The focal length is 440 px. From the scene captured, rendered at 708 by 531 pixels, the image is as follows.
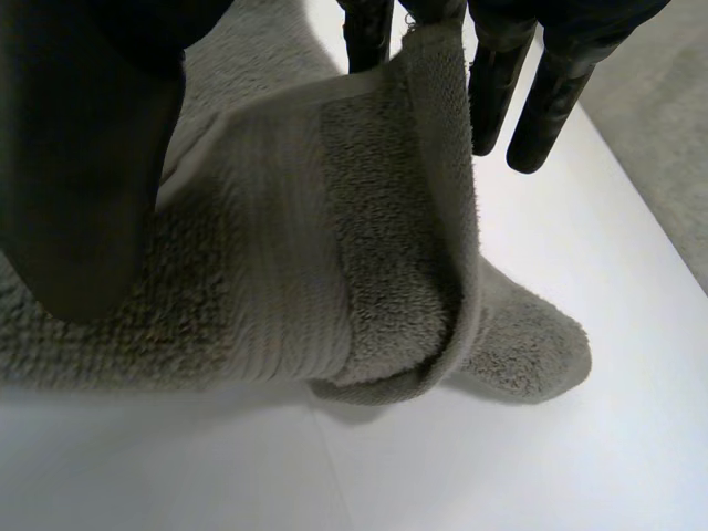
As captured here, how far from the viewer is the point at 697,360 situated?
1.286 feet

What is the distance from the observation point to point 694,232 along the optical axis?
1.673 ft

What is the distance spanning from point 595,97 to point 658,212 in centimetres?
17.3

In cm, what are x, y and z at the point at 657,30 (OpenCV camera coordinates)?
(36.9, -27.8, 51.8)

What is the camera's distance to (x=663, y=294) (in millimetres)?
434

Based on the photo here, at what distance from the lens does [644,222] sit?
0.514 meters

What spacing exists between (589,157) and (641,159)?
87mm

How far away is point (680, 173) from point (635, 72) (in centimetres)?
13.9

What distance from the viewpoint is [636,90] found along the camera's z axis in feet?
1.773

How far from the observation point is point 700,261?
507 millimetres

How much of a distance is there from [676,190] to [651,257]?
4.48 inches

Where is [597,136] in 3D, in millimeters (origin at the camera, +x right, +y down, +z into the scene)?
(320, -162, 558)

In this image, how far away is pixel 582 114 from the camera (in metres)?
0.573

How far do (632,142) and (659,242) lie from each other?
137 millimetres

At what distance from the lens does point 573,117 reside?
55.4 cm

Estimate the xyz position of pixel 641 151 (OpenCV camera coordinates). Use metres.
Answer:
(0.367, -0.140, 0.544)

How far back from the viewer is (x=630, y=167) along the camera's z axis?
1.821ft
